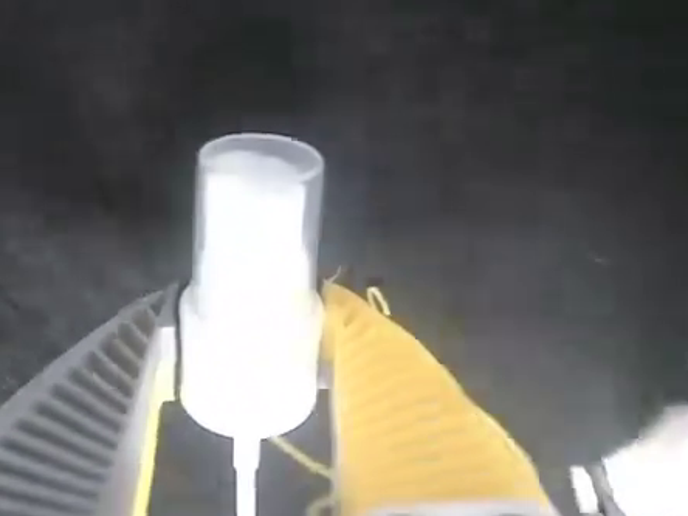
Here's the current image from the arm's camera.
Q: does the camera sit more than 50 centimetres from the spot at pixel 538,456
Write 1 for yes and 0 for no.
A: 0
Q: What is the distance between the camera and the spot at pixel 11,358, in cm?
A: ~14 centimetres
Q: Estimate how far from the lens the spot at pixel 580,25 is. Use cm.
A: ~14 centimetres
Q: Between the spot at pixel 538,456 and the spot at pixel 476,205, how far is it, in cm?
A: ~9 centimetres
